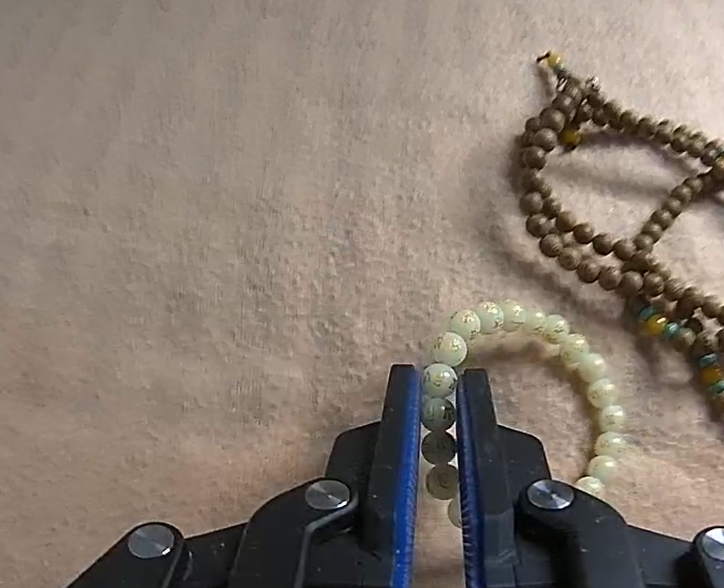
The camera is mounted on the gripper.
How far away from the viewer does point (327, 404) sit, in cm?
Somewhere near 14.3cm.

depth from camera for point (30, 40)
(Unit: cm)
Somewhere near 20.0cm.

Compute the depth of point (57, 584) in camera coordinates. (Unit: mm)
Roughly 121mm from the viewpoint.

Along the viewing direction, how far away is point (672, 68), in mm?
Approximately 193mm.

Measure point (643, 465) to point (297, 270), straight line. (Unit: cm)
That's roughly 10.9cm.

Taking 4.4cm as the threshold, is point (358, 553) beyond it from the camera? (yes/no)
Yes.

